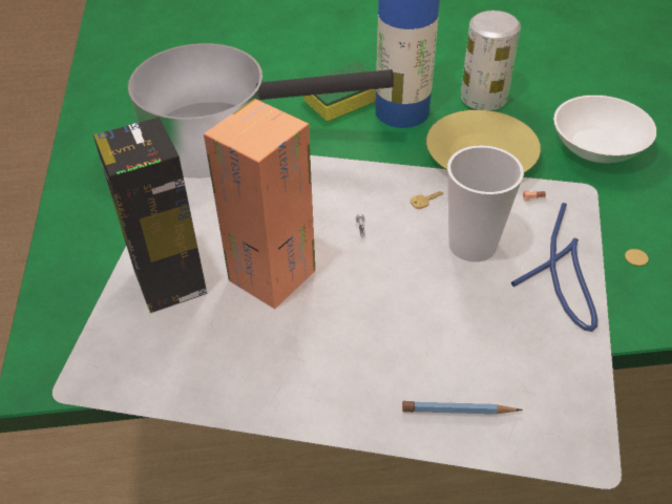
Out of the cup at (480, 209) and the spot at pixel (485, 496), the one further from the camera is the spot at pixel (485, 496).
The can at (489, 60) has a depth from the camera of 1008 mm.
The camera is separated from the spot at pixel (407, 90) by 1004 mm.
